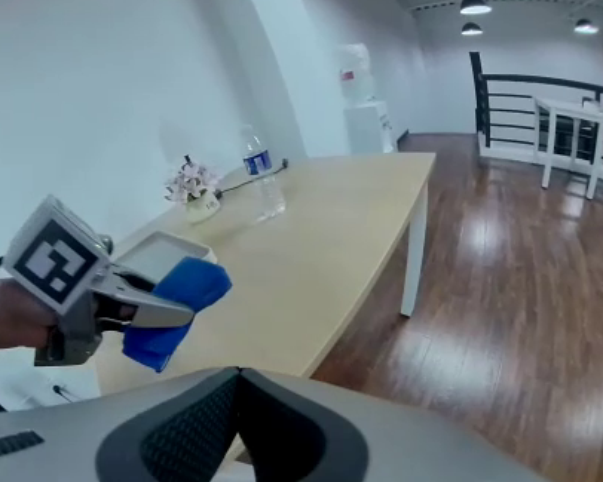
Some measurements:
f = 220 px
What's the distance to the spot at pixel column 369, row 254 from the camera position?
Approx. 15.2in

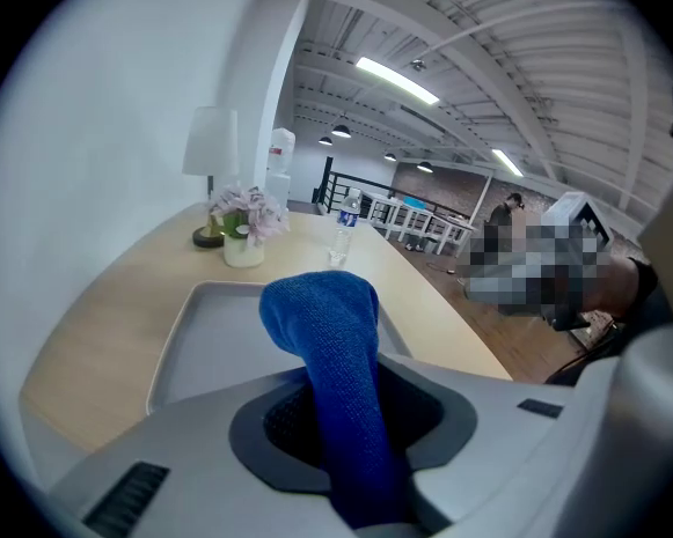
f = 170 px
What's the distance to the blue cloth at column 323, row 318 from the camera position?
Approx. 3.5in

